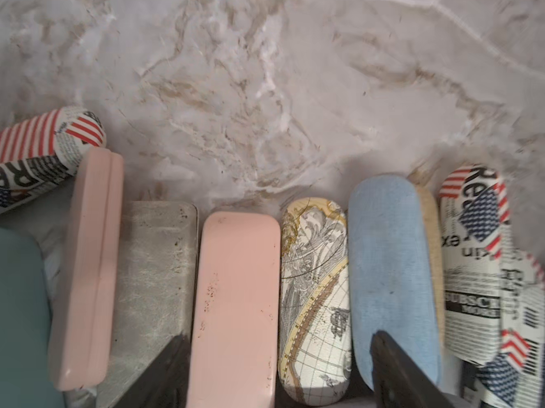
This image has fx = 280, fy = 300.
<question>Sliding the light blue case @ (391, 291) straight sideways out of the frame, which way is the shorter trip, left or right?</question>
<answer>right</answer>
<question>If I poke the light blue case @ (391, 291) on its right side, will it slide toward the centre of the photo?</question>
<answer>yes</answer>
